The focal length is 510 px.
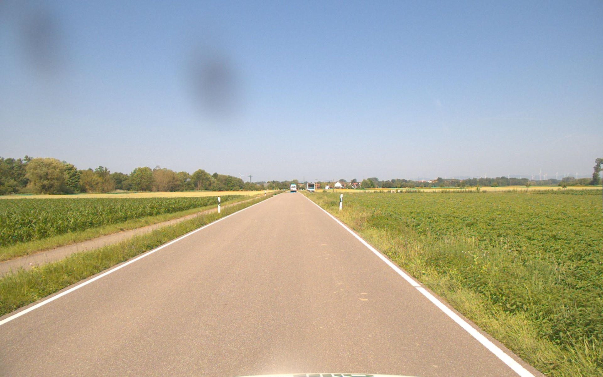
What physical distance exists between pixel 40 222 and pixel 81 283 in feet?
41.7

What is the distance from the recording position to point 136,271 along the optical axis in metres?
9.85

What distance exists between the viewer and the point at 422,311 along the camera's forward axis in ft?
20.9

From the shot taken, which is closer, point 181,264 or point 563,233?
point 181,264

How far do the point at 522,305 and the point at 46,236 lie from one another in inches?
688

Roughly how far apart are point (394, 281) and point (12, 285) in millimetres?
5955

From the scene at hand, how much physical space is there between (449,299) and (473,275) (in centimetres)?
56

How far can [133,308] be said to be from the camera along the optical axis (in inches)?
260

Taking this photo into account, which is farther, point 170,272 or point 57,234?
point 57,234

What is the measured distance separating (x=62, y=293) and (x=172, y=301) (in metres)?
2.15

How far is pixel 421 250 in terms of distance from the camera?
10483 millimetres

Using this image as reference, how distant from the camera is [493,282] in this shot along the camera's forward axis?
22.0ft

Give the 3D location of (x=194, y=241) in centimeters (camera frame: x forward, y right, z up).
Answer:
(1476, -325, -156)

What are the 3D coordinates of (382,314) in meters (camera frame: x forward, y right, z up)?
(6.13, 0.91, -1.49)

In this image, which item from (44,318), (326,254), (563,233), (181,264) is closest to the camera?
(44,318)

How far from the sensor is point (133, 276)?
9209 millimetres

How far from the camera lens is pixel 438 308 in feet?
21.4

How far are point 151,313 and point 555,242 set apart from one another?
9.96 metres

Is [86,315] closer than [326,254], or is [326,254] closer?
[86,315]

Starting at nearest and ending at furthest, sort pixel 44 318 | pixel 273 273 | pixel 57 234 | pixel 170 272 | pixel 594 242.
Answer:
pixel 44 318, pixel 273 273, pixel 170 272, pixel 594 242, pixel 57 234

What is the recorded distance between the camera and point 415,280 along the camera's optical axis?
8.34m

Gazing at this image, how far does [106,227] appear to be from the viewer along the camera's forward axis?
2233 cm

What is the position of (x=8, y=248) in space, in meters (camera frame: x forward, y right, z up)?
(14.69, -8.62, -1.75)
